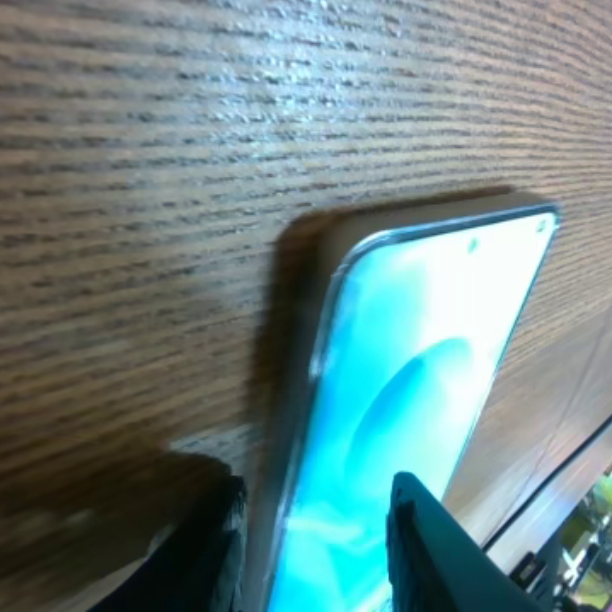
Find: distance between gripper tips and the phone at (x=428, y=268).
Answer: 4.5 cm.
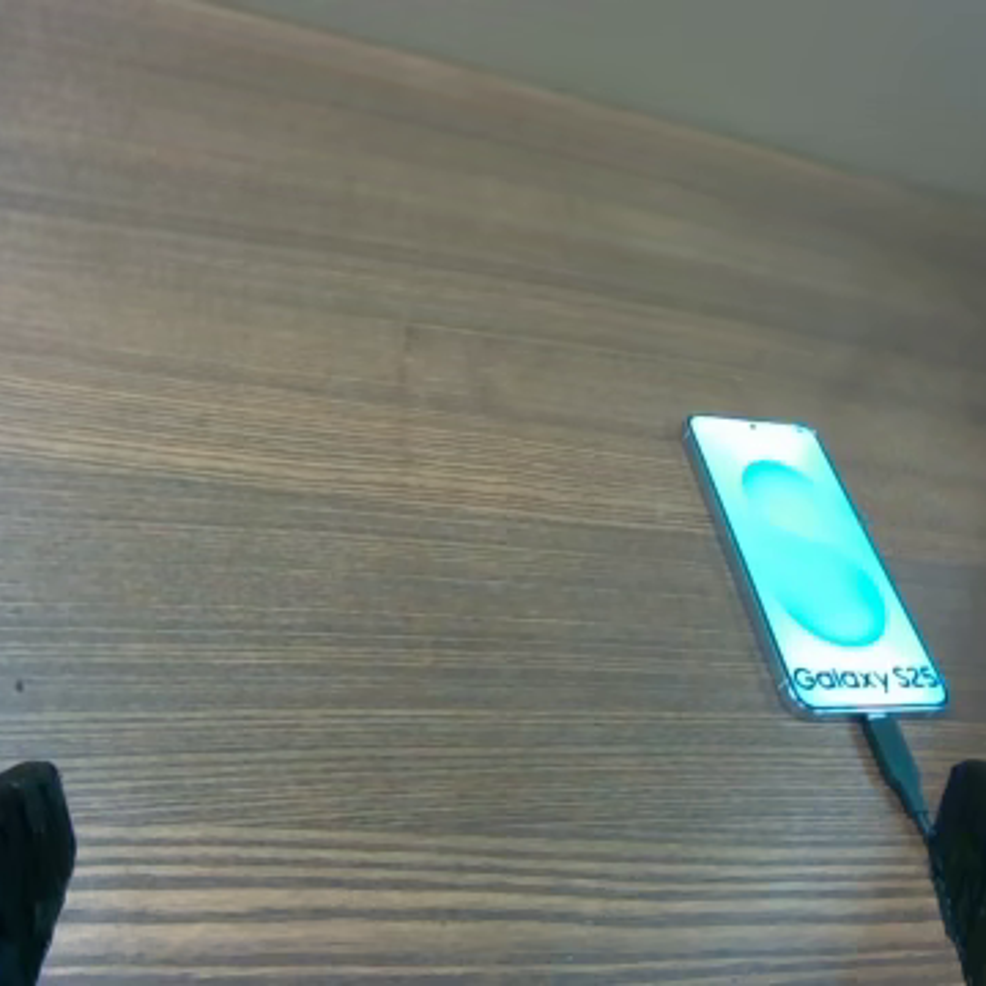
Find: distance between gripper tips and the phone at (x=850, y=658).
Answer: 26.8 cm.
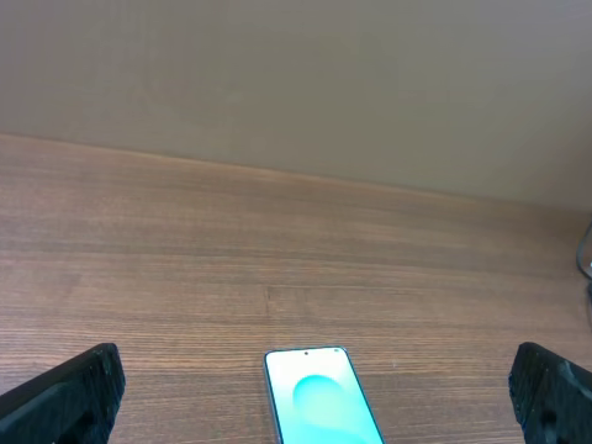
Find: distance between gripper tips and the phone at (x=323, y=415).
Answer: 20.4 cm.
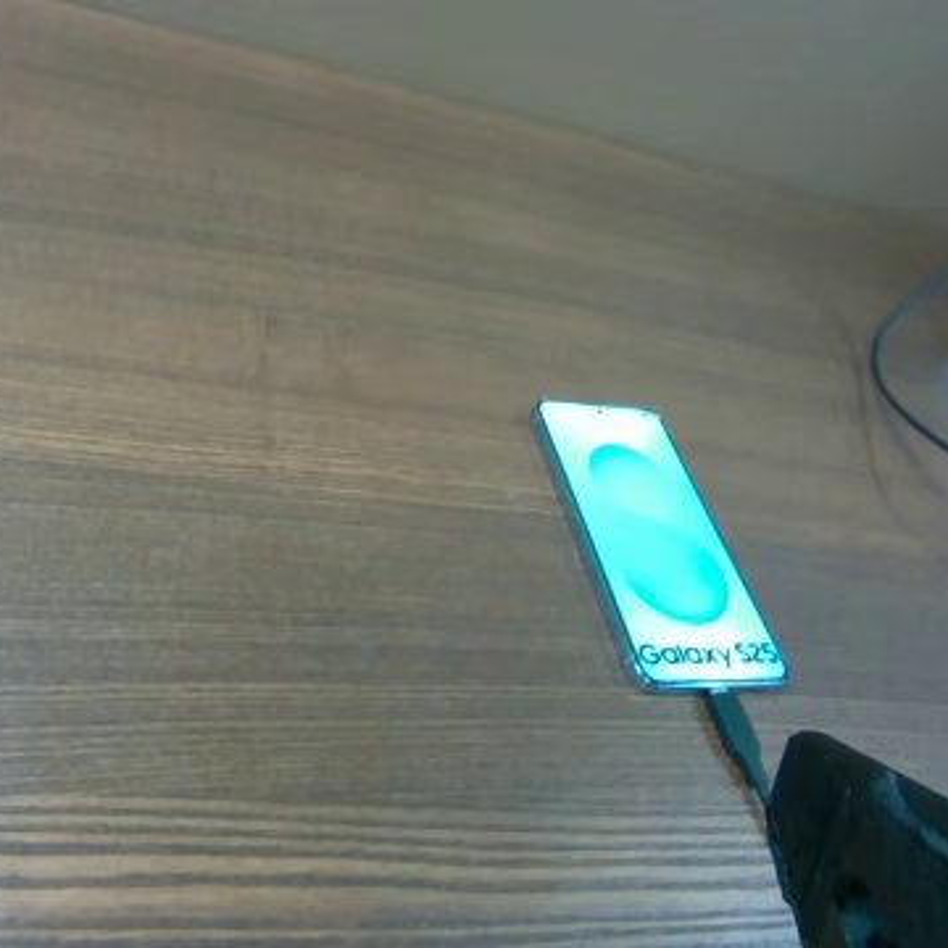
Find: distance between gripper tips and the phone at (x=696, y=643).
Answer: 26.5 cm.
